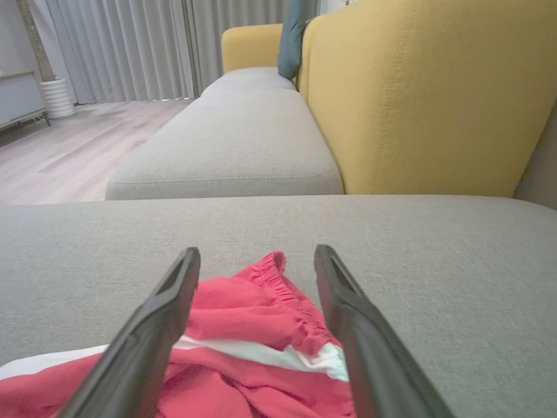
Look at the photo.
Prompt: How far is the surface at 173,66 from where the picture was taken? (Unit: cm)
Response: 344.3 centimeters

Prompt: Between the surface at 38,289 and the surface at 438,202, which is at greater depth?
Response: The surface at 438,202

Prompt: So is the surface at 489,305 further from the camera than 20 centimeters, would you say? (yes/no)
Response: Yes

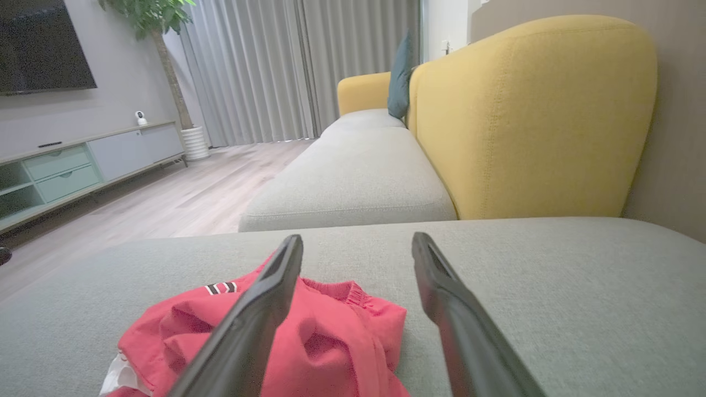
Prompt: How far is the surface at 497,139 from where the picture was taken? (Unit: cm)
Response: 50.4 centimeters

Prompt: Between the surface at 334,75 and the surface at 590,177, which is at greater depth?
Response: The surface at 334,75

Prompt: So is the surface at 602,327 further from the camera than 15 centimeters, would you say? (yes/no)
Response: Yes

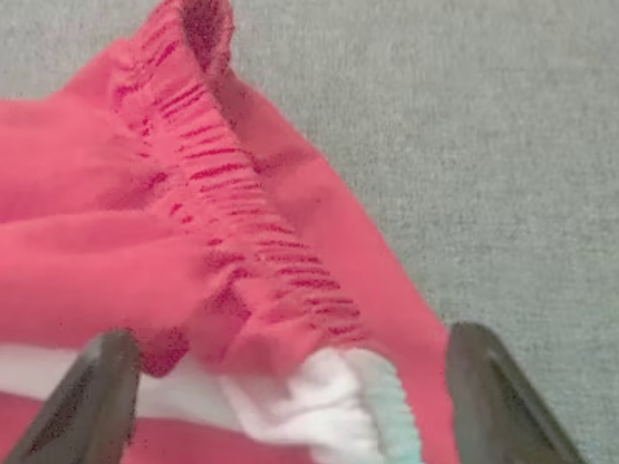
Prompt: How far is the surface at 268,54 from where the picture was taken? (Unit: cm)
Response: 22.9 centimeters

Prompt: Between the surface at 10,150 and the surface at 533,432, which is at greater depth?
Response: The surface at 10,150

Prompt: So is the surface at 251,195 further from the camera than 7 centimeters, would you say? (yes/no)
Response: Yes

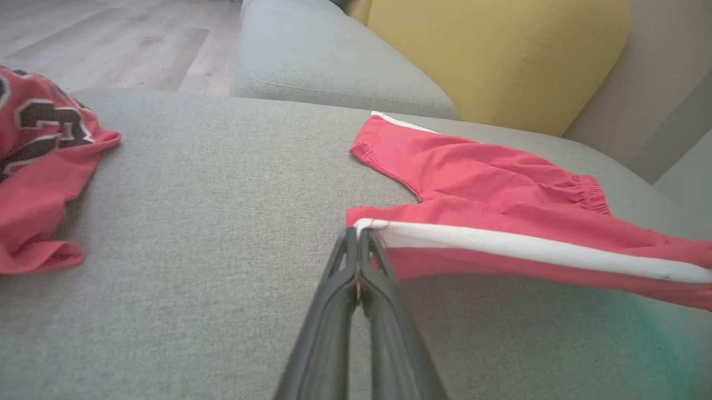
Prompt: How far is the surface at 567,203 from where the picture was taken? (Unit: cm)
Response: 30.5 centimeters

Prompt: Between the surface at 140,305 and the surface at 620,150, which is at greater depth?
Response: The surface at 620,150

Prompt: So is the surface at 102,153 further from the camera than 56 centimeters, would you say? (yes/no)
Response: No

